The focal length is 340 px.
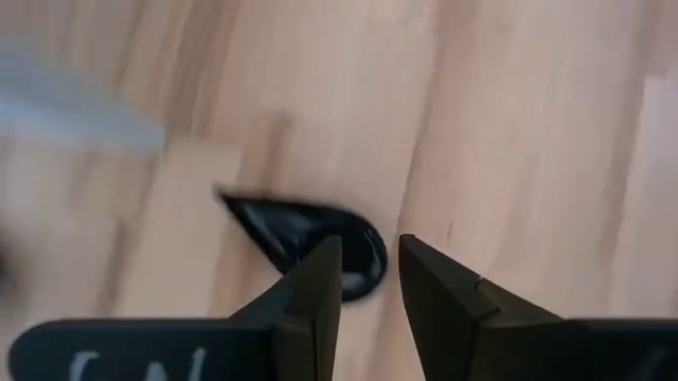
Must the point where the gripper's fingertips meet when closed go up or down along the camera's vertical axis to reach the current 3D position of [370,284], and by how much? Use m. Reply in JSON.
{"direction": "down", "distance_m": 0.028}

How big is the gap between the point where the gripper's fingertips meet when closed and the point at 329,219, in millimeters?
69

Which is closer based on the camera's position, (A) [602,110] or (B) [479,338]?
(B) [479,338]

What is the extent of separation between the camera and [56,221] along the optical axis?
0.17 metres

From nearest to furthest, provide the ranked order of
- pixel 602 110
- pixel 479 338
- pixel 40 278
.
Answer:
pixel 479 338
pixel 40 278
pixel 602 110

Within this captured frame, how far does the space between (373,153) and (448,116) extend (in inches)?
1.93

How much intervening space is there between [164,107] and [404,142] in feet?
0.42

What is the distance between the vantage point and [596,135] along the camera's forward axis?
0.21 metres

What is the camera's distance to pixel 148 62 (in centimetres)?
17.7

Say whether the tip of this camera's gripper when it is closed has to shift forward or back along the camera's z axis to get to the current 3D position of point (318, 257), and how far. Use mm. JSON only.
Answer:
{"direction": "back", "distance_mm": 24}

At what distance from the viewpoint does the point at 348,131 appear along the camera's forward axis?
188 millimetres

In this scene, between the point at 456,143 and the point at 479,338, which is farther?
the point at 456,143

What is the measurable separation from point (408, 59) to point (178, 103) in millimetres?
127

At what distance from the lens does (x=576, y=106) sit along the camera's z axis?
0.674ft

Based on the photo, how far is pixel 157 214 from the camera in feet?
0.57

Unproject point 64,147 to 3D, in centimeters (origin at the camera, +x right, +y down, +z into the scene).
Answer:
(-14.2, -2.4, 17.3)

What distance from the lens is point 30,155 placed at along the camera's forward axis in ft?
0.56

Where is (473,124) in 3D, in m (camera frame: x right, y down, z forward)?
(0.076, -0.040, 0.197)

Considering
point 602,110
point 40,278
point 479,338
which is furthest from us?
point 602,110

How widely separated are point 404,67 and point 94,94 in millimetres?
165

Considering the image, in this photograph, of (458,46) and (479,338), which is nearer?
(479,338)

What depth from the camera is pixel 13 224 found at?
0.17 m

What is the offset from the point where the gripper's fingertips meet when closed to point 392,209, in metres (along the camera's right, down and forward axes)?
(0.018, -0.011, 0.080)

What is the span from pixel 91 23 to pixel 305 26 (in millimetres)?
111

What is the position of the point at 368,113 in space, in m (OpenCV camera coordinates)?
(0.015, -0.044, 0.190)

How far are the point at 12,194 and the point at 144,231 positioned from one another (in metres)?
0.07

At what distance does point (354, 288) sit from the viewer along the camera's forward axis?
17.6 cm
